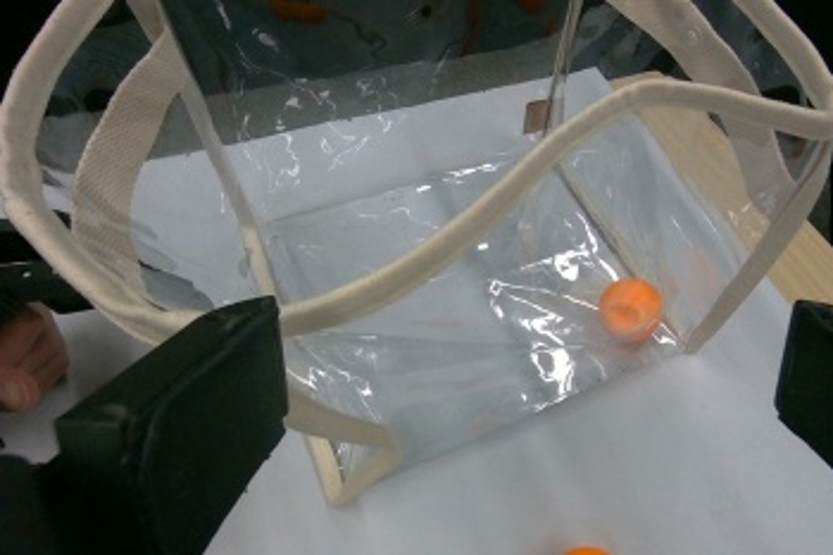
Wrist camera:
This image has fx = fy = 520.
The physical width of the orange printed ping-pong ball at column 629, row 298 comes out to 36 millimeters.
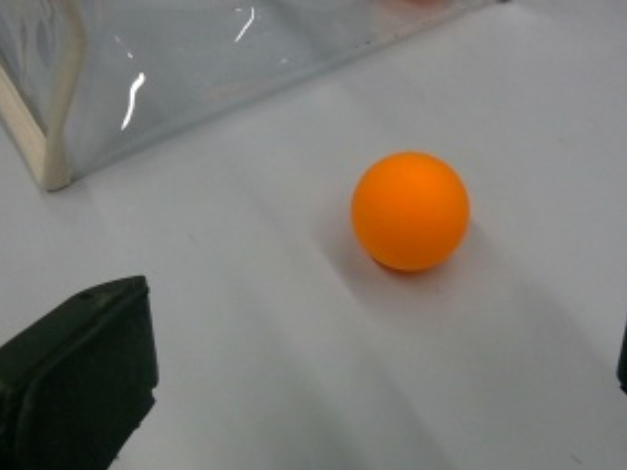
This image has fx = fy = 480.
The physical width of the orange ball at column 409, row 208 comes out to 38 millimeters.
